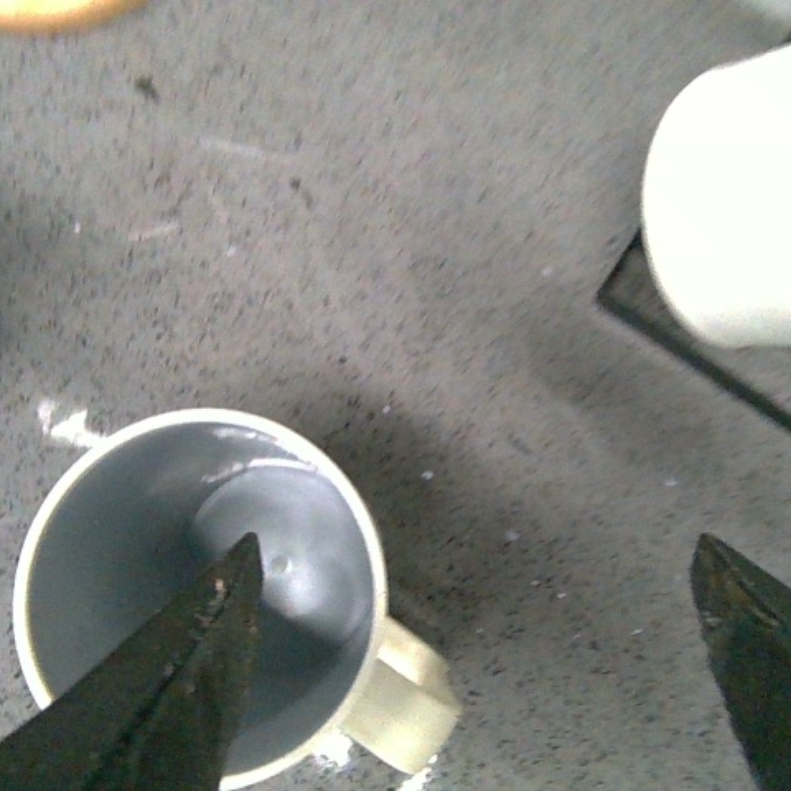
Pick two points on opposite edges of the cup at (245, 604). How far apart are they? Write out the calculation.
Physical span ≈ 10.7 cm
Edge pixels: (39, 511), (455, 699)
Apparent span = sqrt((455 - 39)^2 + (699 - 511)^2) = 457 px
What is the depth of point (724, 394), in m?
0.254
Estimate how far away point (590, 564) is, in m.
0.240
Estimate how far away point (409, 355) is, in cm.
25.5
